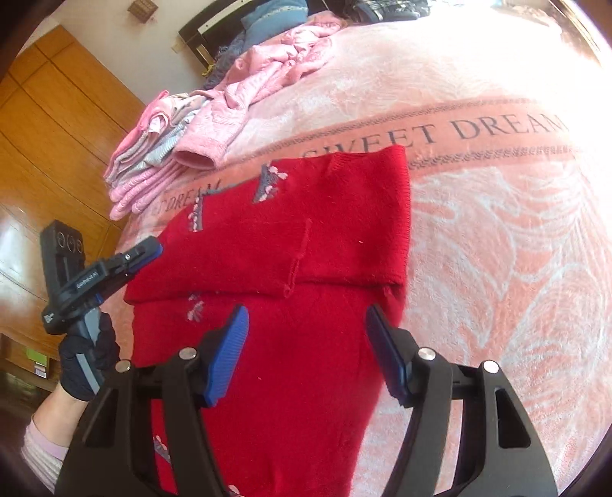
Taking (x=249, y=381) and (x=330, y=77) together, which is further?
(x=330, y=77)

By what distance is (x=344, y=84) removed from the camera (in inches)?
15.88

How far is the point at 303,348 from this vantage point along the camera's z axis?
19.6cm

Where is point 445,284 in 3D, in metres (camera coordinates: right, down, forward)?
(0.113, 0.027, 0.167)

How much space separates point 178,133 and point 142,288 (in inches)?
15.63

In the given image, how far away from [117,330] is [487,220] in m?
0.694

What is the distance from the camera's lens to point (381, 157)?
219 mm

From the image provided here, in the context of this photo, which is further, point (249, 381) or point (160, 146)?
point (160, 146)

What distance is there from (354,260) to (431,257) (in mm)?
69

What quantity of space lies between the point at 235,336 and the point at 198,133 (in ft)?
1.633

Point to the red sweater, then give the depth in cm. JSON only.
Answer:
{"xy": [268, 236], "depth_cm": 26.3}

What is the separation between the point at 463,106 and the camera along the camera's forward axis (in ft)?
0.759

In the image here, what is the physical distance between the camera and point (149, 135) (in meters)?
0.463

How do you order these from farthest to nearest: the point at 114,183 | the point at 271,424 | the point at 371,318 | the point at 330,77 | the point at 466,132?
the point at 114,183 > the point at 330,77 > the point at 466,132 > the point at 271,424 > the point at 371,318

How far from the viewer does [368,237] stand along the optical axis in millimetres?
206

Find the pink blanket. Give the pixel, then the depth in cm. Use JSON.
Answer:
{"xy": [497, 230], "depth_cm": 15.7}

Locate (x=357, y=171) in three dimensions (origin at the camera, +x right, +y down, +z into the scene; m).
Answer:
(0.052, -0.083, 0.232)

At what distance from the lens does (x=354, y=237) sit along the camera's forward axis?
213mm

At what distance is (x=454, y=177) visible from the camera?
0.197m
